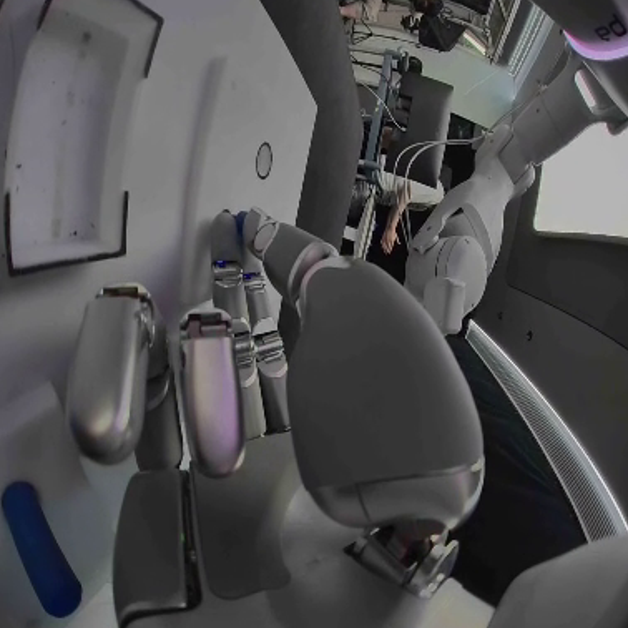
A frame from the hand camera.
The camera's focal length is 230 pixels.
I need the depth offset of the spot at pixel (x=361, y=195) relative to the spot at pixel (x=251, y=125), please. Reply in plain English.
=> Compared with the spot at pixel (x=251, y=125), the spot at pixel (x=361, y=195) is farther from the lens by 56 in.
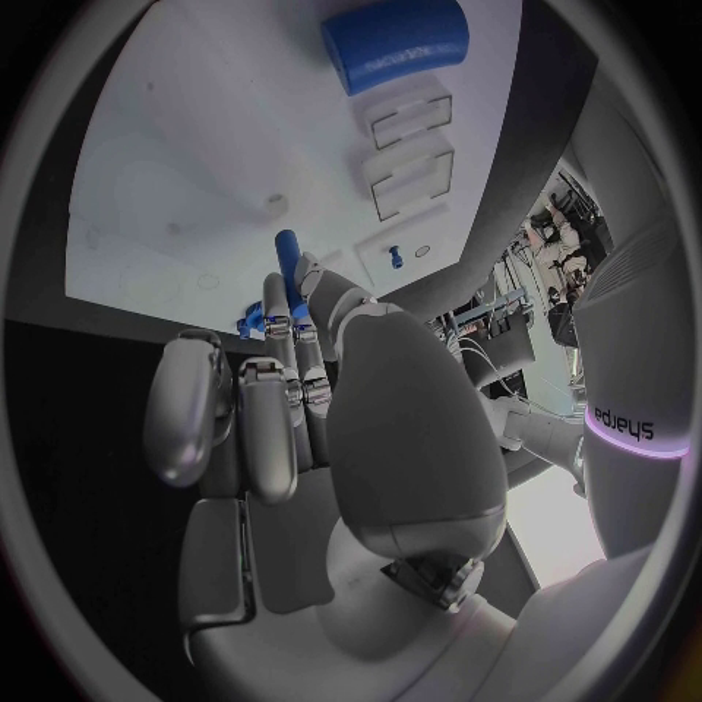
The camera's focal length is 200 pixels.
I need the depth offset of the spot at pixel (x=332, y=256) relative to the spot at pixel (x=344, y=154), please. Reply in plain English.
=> Compared with the spot at pixel (x=344, y=154), the spot at pixel (x=332, y=256) is farther from the lens by 4 in.
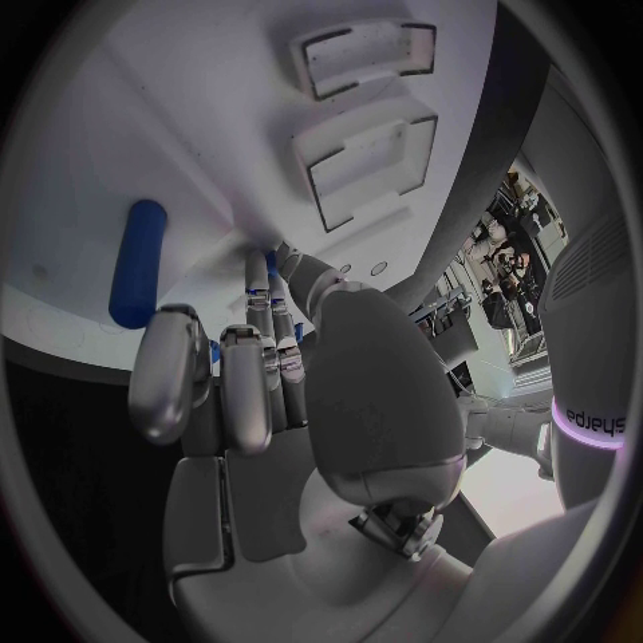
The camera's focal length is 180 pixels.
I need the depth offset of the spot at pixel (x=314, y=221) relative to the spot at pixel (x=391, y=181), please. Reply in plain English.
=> Compared with the spot at pixel (x=391, y=181), the spot at pixel (x=314, y=221) is farther from the lens by 1 in.
